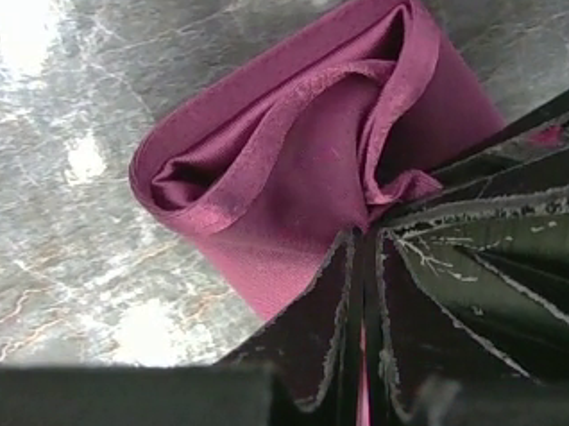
depth from camera for the cloth
Answer in cm. No need to be exact. 14 cm
narrower than 3 cm, the cloth? no
The cloth length? Answer in cm. No need to be exact. 7 cm
